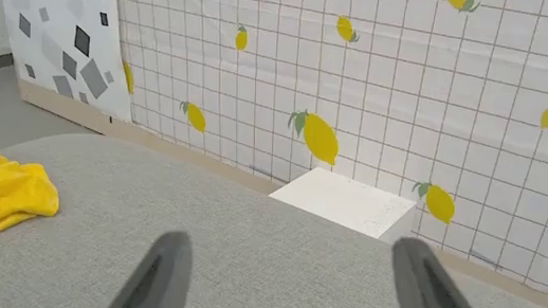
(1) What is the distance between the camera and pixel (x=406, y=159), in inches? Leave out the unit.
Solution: 36.6
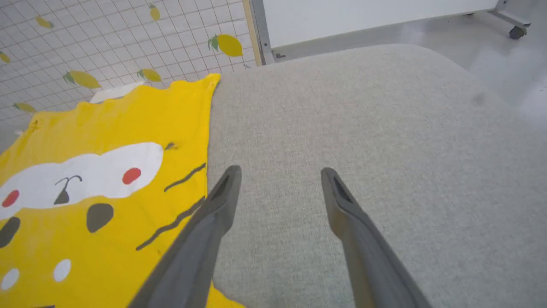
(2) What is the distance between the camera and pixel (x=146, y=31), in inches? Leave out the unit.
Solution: 27.8
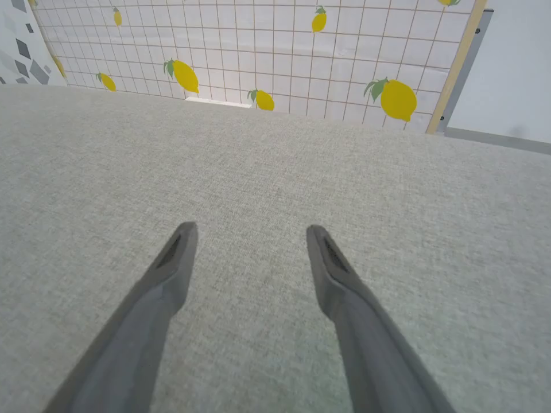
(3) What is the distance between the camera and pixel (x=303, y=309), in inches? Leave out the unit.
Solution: 4.6
